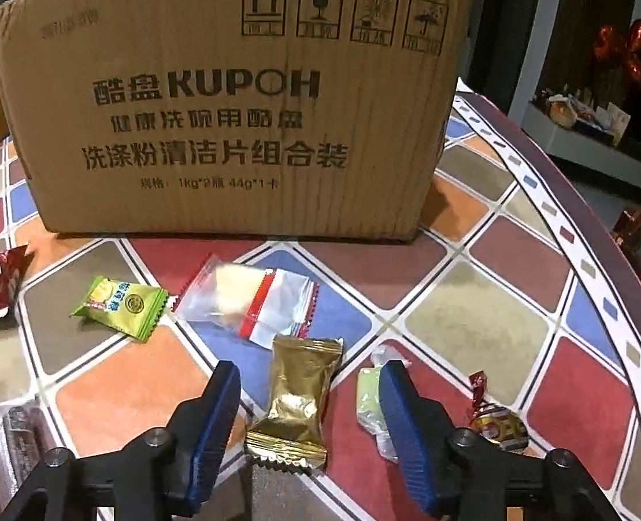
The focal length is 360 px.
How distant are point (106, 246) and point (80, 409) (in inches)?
4.06

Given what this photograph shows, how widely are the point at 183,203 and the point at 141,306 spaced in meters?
0.057

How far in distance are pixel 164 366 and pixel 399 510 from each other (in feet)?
0.362

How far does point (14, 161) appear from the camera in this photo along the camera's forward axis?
0.263m

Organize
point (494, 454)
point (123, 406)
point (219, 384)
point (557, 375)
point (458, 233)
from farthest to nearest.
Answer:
point (458, 233) > point (557, 375) > point (123, 406) > point (219, 384) > point (494, 454)

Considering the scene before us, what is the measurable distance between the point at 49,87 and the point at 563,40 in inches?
102.77

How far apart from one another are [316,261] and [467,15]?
14.2cm

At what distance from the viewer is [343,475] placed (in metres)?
0.112

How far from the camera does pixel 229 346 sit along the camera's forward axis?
14.8cm

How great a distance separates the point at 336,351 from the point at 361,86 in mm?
111

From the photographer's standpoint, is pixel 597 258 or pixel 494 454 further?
pixel 597 258

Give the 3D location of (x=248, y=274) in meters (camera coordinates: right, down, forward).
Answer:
(-0.033, 0.006, 0.164)

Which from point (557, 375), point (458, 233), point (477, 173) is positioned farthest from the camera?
point (477, 173)

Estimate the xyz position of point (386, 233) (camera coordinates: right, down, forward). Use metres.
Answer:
(0.036, -0.015, 0.196)

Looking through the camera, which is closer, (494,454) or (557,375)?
(494,454)

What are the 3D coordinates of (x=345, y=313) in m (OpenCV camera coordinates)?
(0.012, 0.025, 0.167)

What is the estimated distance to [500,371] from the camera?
148 millimetres

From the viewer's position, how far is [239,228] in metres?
0.189

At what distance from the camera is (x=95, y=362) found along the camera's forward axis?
0.434ft

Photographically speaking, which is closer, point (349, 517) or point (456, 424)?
point (349, 517)

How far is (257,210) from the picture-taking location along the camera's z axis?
181 mm

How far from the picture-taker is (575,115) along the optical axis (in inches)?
62.83

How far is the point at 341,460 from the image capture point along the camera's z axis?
0.382 feet
